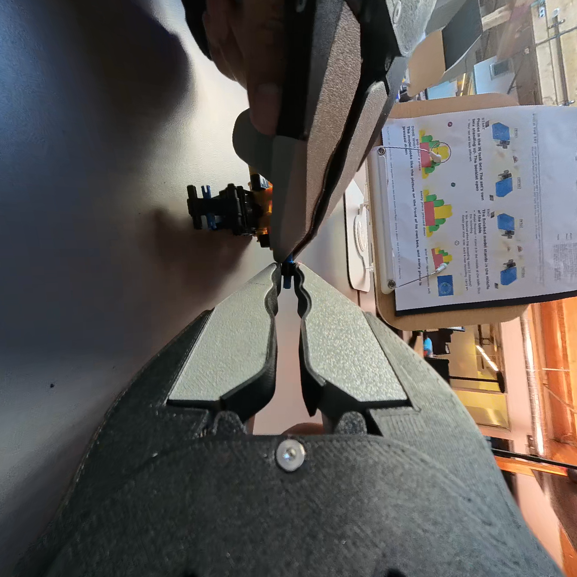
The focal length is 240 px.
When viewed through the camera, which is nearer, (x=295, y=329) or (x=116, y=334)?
(x=116, y=334)

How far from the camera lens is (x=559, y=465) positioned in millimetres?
2681

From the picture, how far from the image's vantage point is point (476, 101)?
357 millimetres

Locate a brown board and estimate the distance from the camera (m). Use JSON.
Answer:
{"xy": [450, 315], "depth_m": 0.374}

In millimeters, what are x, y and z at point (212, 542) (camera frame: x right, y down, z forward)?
(-12, 41, 39)

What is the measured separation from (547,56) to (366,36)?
679.2 cm

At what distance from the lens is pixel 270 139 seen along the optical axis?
0.381 ft

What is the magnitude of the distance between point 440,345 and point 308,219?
4.818 meters

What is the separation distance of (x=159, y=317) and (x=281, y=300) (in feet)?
0.399

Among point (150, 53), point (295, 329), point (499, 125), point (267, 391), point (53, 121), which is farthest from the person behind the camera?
point (499, 125)

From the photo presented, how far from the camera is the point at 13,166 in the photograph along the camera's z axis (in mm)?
83

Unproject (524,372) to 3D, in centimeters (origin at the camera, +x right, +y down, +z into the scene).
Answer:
(458.3, 162.3, 469.4)

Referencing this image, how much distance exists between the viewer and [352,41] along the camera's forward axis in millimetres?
89

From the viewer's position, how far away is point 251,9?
89mm

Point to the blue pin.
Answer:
(287, 277)

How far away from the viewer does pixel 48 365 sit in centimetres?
8.7

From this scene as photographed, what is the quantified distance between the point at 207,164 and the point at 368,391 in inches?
6.45

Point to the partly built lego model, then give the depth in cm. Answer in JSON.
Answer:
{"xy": [231, 209], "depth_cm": 14.0}

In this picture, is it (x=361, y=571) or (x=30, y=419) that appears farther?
(x=30, y=419)

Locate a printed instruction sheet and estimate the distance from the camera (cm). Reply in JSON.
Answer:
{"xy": [487, 203], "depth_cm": 36.3}

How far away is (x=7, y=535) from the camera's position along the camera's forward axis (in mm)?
75
